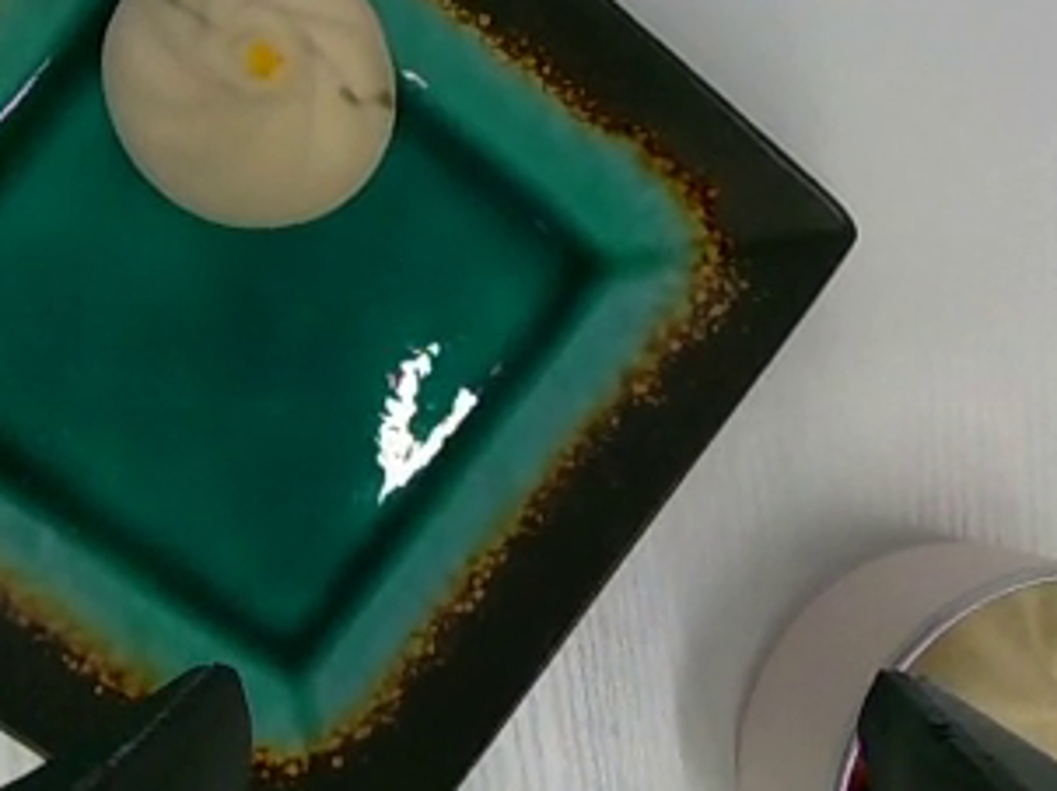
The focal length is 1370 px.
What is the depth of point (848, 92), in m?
0.343
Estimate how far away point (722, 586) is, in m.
0.351
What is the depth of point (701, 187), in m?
0.318
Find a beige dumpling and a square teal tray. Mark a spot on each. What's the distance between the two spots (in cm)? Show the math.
Beige dumpling: pixel (246, 57), depth ≈ 26.4 cm
Square teal tray: pixel (75, 442), depth ≈ 29.6 cm
Offset in the image plane ≈ 8.6 cm
Depth offset = 29.6 - 26.4 = 3.2 cm
Total distance = √(offset in the image plane² + depth offset²) = √(8.6² + 3.2²) = 9.2 cm
